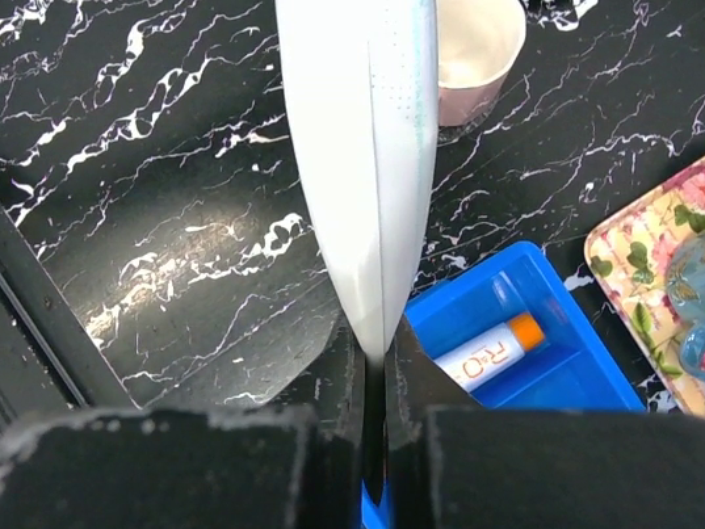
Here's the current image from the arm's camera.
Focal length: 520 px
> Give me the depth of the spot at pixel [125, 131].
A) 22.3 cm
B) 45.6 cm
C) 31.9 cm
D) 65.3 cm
B)
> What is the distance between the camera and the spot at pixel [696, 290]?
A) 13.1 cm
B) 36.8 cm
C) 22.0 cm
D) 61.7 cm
B)
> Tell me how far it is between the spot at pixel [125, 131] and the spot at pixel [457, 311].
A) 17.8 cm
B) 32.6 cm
B)
